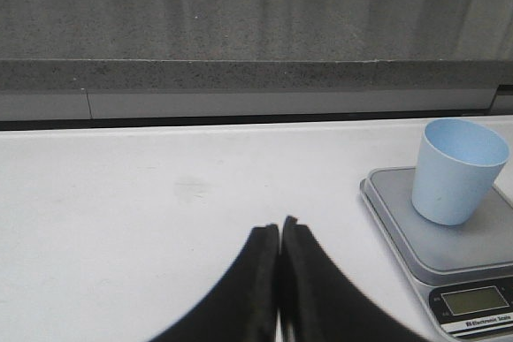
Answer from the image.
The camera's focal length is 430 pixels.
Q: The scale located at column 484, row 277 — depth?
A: Maybe 38.4 cm.
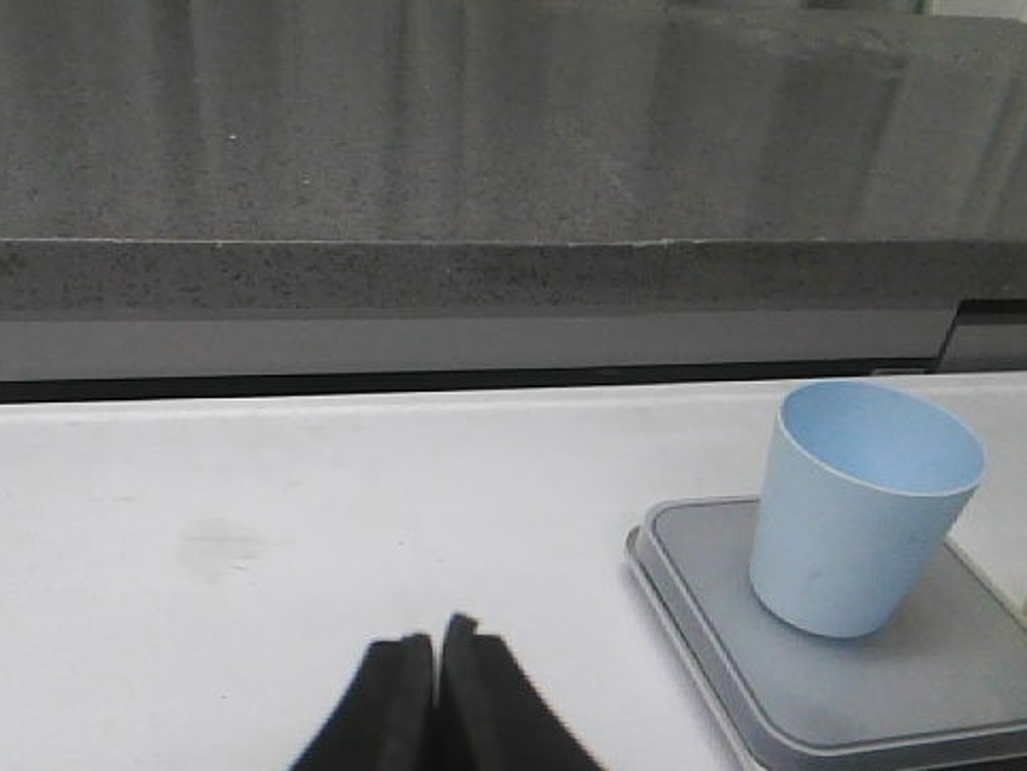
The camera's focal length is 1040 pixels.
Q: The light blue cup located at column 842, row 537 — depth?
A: Maybe 38.1 cm.
